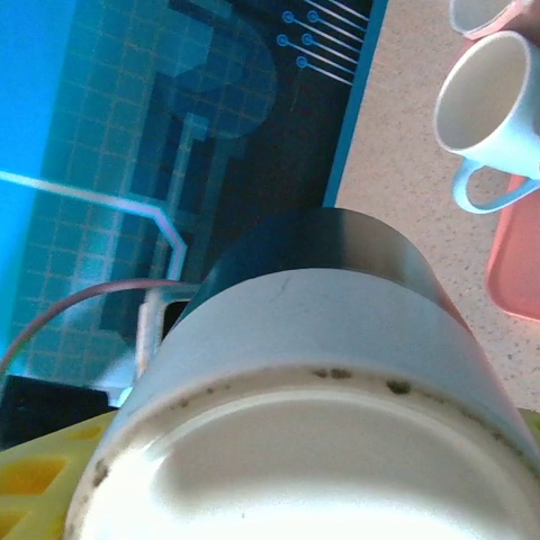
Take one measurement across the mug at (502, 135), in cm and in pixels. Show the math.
Real size: about 11.6 cm
Edge pixels: (472, 48), (524, 196)
Apparent size = sqrt((524 - 472)^2 + (196 - 48)^2) = 157 px
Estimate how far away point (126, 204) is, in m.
0.63
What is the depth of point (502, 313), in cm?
37.4
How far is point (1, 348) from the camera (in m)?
0.59
